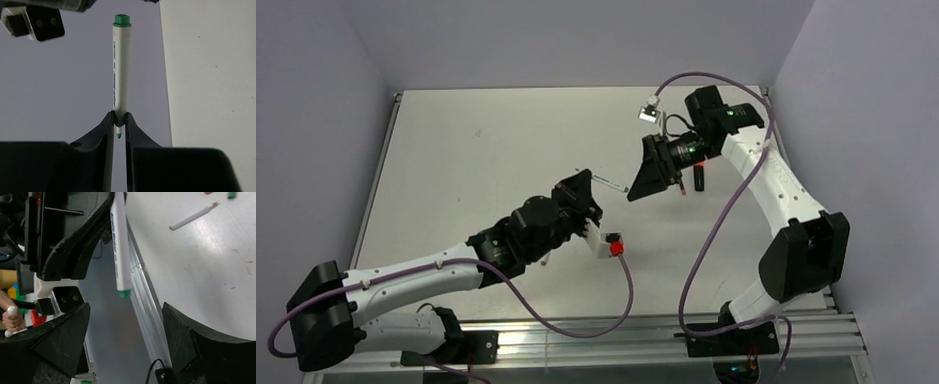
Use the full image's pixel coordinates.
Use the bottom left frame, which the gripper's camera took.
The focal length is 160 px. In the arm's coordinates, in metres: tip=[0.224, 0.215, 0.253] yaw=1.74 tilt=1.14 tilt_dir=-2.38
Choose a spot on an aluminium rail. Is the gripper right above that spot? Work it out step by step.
Aluminium rail: at (146, 308)
Spot straight below the gripper: (225, 295)
Error right in the image ≈ -0.218 m
Error up in the image ≈ -0.051 m
Image right, in the arm's axes = (cos(yaw), sin(yaw)) = (cos(1.74), sin(1.74)) = (-0.168, 0.986)
Image up, in the arm's axes = (-sin(yaw), cos(yaw)) = (-0.986, -0.168)
Move = error right × image right + error up × image up = -0.218 × (-0.168, 0.986) + (-0.051) × (-0.986, -0.168) = (0.087, -0.206) m
New position = tip + move = (0.224, 0.215) + (0.087, -0.206) = (0.311, 0.009) m
Length of the move = √(0.087² + (-0.206)²) = 0.224 m
Lined up (within 0.02 m)? 0.224 ≥ 0.02, so no
